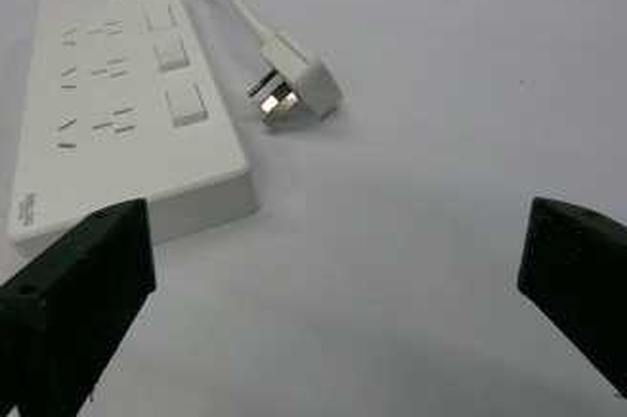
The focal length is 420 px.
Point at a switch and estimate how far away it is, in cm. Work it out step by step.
Position in the image: (186, 106)
Endpoints: (171, 108), (201, 100)
Size in pixels = √((201 - 171)² + (108 - 100)²) = 31 px
Actual size ≈ 1.3 cm
Depth = focal length × actual size / size in pixels = 420 × 1.3 / 31 = 17.6 cm
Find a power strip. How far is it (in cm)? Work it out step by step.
Position in the image: (127, 136)
Endpoints: (22, 135), (218, 91)
Size in pixels = √((218 - 22)² + (135 - 91)²) = 201 px
Actual size ≈ 8.4 cm
Depth = focal length × actual size / size in pixels = 420 × 8.4 / 201 = 17.6 cm
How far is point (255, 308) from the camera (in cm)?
14.1
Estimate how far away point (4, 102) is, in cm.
23.1
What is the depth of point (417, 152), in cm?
18.7
